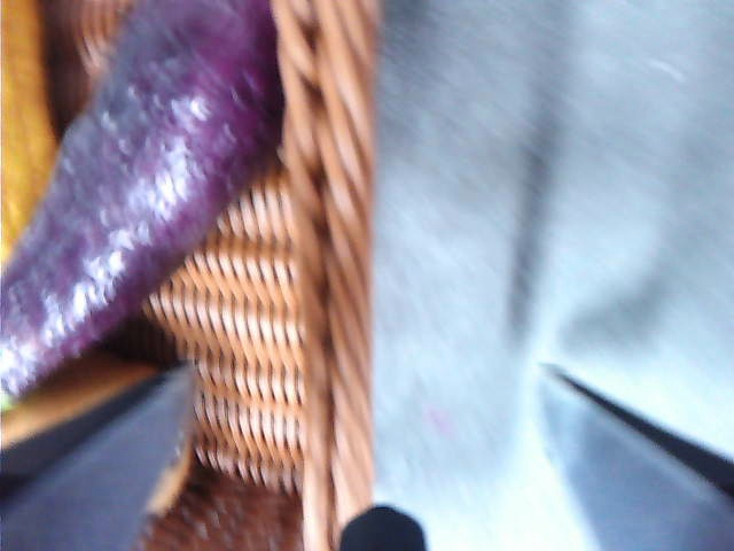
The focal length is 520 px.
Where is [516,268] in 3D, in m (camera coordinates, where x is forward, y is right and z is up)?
(0.148, 0.040, 0.002)

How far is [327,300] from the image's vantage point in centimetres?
12.2

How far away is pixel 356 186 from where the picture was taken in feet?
0.38

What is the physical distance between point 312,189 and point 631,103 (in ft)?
0.26

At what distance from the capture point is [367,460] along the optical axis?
5.10 inches

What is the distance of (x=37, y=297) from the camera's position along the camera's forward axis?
0.14 meters

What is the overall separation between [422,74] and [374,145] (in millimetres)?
24

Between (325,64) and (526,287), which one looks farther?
(526,287)

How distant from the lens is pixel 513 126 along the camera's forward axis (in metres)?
0.14

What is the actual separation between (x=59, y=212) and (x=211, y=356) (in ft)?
0.26

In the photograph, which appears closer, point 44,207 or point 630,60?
point 630,60

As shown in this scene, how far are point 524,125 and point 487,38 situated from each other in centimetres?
2.3

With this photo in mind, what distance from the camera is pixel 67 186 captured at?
13.6 centimetres

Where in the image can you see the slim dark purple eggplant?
[127,195]

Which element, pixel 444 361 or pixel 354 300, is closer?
pixel 354 300

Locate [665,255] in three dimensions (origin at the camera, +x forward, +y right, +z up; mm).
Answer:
(131, 73, 5)

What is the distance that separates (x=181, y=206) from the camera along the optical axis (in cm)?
12.5

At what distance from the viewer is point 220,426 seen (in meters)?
0.21
